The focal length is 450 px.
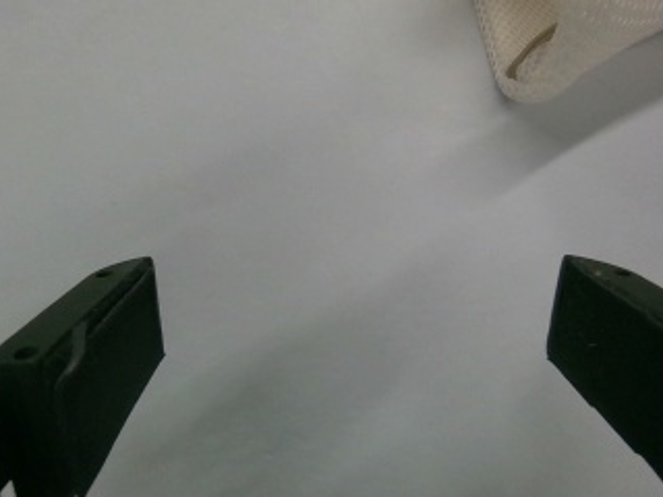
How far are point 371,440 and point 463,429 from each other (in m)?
0.03

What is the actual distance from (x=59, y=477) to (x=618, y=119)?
0.743 feet

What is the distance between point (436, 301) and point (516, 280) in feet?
0.10

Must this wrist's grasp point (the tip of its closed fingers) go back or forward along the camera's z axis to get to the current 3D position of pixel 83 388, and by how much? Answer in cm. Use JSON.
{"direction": "back", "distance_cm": 4.6}

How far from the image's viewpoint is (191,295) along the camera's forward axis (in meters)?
0.15

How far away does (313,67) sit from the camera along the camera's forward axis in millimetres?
199

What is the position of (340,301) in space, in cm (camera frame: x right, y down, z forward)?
(0.3, 1.7, 14.9)

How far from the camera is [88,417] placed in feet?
0.23

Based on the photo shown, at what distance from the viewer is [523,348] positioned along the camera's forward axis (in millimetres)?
146

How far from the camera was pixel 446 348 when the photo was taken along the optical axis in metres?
0.14

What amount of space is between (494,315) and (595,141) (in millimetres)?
93

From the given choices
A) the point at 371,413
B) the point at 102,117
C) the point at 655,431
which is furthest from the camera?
the point at 102,117

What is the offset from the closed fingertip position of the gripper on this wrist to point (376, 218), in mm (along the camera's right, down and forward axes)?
(12, -19, 52)

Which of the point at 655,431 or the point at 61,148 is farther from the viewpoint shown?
the point at 61,148

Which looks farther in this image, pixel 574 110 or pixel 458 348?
pixel 574 110

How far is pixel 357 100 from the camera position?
0.630 feet

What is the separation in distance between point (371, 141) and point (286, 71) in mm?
52

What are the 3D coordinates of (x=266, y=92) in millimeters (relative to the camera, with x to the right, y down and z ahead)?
(-28, -67, 191)

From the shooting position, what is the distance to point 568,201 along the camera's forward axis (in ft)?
0.57

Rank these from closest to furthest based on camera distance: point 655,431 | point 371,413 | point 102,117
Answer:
point 655,431
point 371,413
point 102,117

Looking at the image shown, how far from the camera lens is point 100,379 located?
73 millimetres

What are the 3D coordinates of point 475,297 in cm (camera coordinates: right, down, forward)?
(4.8, 1.6, 15.4)

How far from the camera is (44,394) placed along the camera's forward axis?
6.1 cm

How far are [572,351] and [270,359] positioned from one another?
3.26 inches

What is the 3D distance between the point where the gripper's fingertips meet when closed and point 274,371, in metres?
0.04

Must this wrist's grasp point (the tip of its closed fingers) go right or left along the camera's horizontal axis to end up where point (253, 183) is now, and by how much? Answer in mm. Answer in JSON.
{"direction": "left", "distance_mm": 34}
